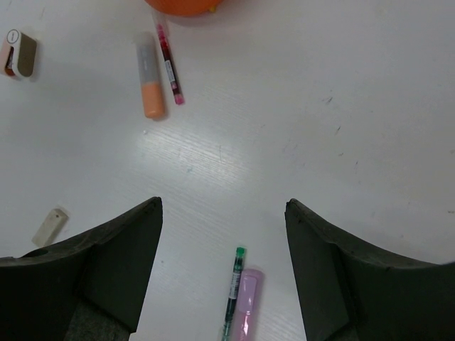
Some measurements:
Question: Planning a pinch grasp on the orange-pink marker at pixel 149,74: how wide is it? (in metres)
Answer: Roughly 0.024 m

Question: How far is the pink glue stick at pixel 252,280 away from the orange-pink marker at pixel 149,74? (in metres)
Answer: Roughly 0.284 m

